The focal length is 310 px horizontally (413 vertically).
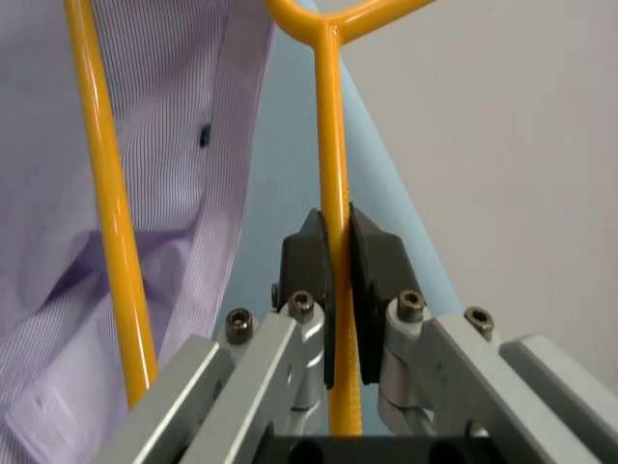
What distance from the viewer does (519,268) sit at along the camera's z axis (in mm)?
575

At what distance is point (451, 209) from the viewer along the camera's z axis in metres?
0.587

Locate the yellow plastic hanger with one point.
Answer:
(333, 144)

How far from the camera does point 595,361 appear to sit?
1.867 ft

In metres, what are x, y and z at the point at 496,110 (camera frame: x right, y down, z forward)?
(0.339, -0.164, 0.552)

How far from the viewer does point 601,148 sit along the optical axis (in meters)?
0.527

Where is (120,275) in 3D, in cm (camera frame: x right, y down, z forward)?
(-7.3, 1.2, 12.2)

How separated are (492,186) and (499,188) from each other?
12 mm

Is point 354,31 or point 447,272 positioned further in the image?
point 447,272

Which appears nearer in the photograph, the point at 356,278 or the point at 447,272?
the point at 356,278

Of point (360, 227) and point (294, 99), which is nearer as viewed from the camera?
point (360, 227)

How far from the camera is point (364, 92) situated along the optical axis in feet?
1.949

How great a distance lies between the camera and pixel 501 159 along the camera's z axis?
0.560 meters

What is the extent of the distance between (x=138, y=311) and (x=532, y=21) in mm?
669

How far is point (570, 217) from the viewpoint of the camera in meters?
0.549

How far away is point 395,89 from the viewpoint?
583 mm

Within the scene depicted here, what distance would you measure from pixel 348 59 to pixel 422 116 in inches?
6.33

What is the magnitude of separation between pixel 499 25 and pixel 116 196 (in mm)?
634
